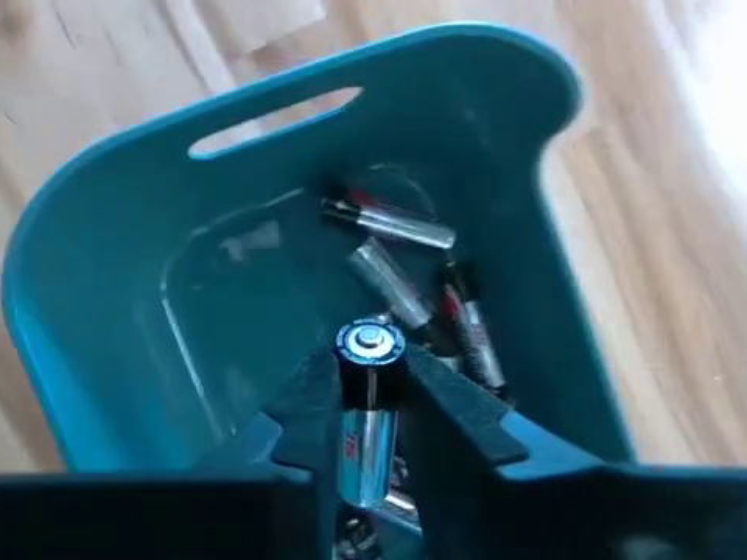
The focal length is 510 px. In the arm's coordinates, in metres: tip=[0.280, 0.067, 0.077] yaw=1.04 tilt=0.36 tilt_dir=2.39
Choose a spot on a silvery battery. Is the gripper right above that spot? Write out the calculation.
Silvery battery: pixel (364, 444)
Spot straight below the gripper: (373, 365)
Error right in the picture ≈ -0.004 m
Error up in the picture ≈ -0.015 m
Picture right, in the arm's axes = (cos(yaw), sin(yaw)) = (cos(1.04), sin(1.04)) = (0.506, 0.862)
Picture up, in the arm's axes = (-sin(yaw), cos(yaw)) = (-0.862, 0.506)
Move = error right × picture right + error up × picture up = -0.004 × (0.506, 0.862) + (-0.015) × (-0.862, 0.506) = (0.011, -0.011) m
Target = tip + move = (0.280, 0.067) + (0.011, -0.011) = (0.291, 0.056) m
Length of the move = √(0.011² + (-0.011)²) = 0.016 m
Lined up (within 0.02 m)? 0.016 < 0.02, so yes
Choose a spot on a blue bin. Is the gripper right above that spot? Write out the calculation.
Blue bin: pixel (114, 263)
Spot straight below the gripper: (373, 365)
Error right in the picture ≈ -0.071 m
Error up in the picture ≈ 0.023 m
Picture right, in the arm's axes = (cos(yaw), sin(yaw)) = (cos(1.04), sin(1.04)) = (0.506, 0.862)
Picture up, in the arm's axes = (-sin(yaw), cos(yaw)) = (-0.862, 0.506)
Move = error right × picture right + error up × picture up = -0.071 × (0.506, 0.862) + 0.023 × (-0.862, 0.506) = (-0.056, -0.050) m
Target = tip + move = (0.280, 0.067) + (-0.056, -0.050) = (0.224, 0.017) m
Length of the move = √((-0.056)² + (-0.050)²) = 0.075 m
Lined up (within 0.02 m)? 0.075 ≥ 0.02, so no
